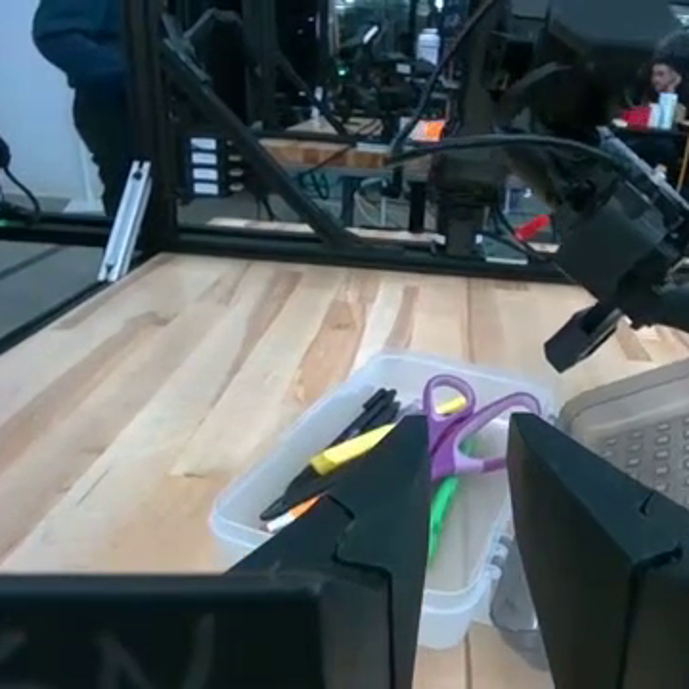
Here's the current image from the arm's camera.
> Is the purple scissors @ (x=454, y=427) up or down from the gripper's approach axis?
down
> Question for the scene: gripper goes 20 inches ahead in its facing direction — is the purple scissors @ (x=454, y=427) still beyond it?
no
